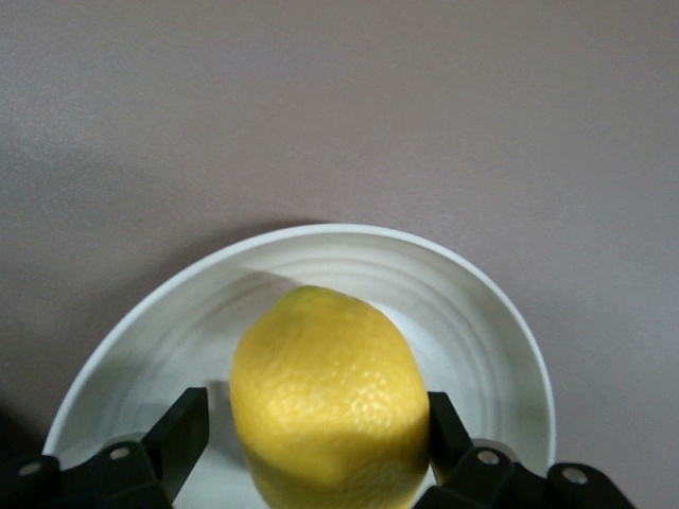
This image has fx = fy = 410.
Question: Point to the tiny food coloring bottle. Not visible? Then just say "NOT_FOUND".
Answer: NOT_FOUND

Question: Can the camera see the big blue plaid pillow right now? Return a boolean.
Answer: False

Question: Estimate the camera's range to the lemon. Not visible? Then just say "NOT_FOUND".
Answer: 11.2 cm.

